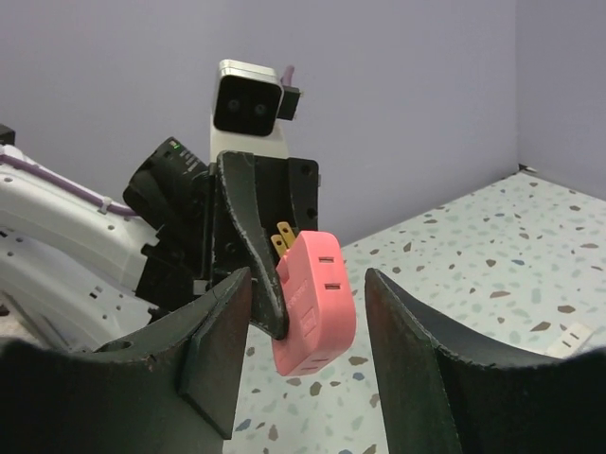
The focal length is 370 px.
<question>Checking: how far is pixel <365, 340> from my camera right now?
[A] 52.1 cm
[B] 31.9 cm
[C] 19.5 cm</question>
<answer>[A]</answer>
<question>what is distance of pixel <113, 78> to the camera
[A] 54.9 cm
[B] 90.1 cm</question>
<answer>[A]</answer>
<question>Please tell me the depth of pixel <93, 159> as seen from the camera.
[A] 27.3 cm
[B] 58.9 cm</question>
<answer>[B]</answer>
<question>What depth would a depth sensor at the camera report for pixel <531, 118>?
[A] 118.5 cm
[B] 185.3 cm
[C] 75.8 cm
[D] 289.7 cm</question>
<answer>[C]</answer>
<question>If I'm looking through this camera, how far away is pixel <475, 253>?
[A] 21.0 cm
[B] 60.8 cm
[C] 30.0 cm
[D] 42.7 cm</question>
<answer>[B]</answer>
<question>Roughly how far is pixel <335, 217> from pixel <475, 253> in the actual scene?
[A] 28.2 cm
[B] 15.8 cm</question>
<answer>[A]</answer>
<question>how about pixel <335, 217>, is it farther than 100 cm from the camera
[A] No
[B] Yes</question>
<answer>[A]</answer>
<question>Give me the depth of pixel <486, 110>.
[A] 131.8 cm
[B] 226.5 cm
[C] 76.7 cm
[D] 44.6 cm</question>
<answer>[C]</answer>
